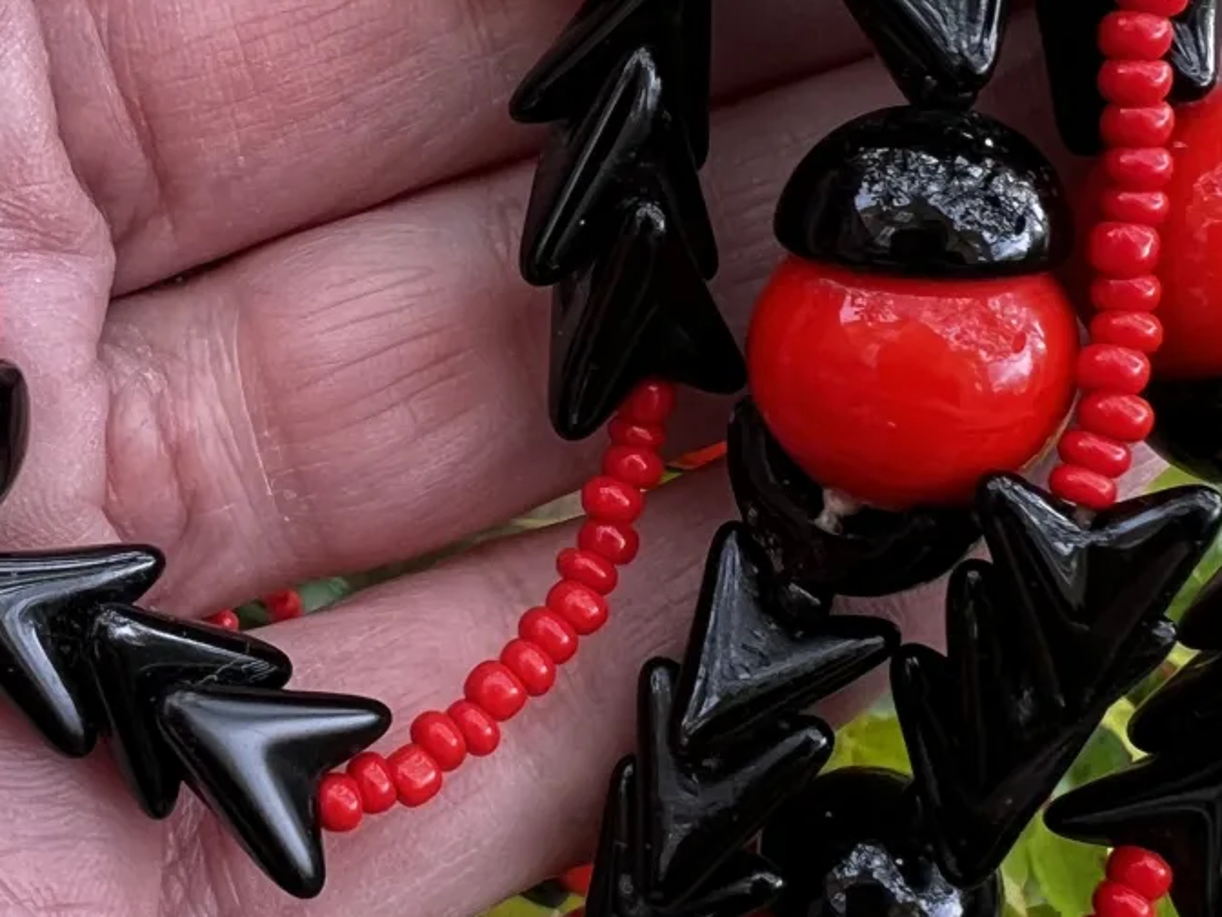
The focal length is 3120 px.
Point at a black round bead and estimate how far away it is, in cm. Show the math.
Pixel: (926, 199)
Edge pixels: (782, 193), (1066, 202)
Size in the image = √((1066 − 782)² + (202 − 193)²) = 284 px
True size ≈ 1.6 cm
Depth = focal length × true size / size in the image = 3120 × 1.6 / 284 = 17.6 cm
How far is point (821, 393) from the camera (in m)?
0.174
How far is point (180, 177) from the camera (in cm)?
20.3
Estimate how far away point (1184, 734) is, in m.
0.183
